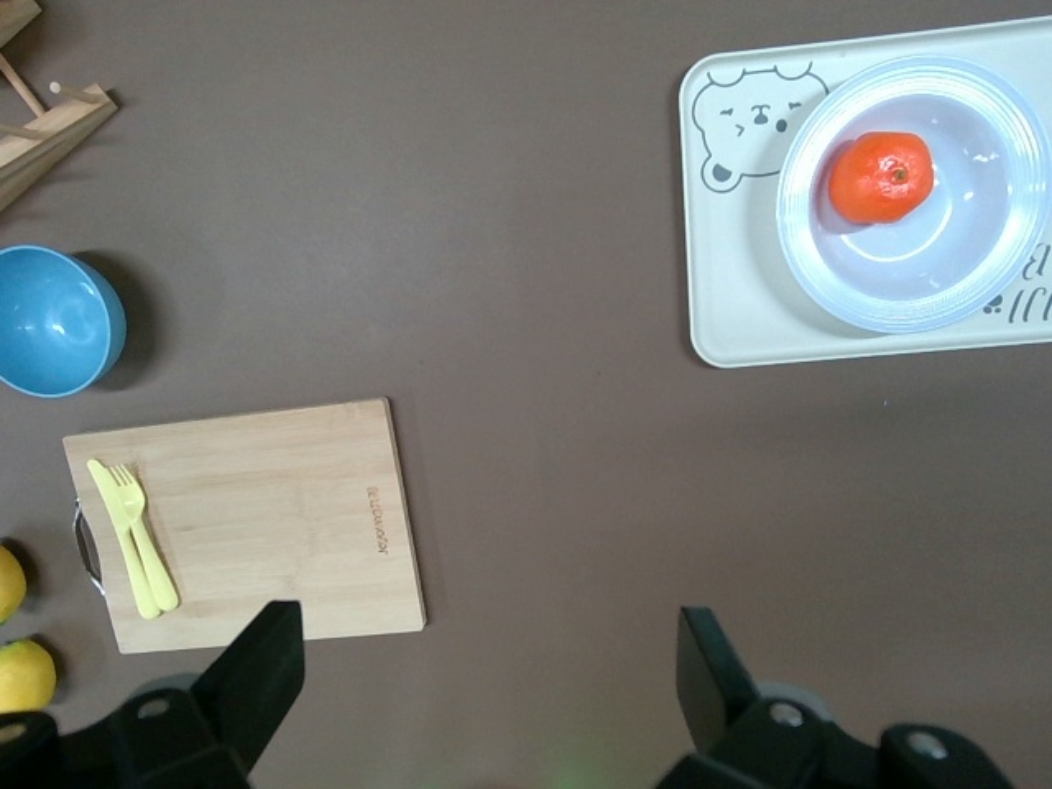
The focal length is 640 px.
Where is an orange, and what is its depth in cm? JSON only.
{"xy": [881, 176], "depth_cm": 50.3}
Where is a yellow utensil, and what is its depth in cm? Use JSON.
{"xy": [140, 587], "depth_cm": 64.0}
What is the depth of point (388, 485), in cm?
61.2
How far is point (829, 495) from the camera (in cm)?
60.1
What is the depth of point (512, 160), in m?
0.565
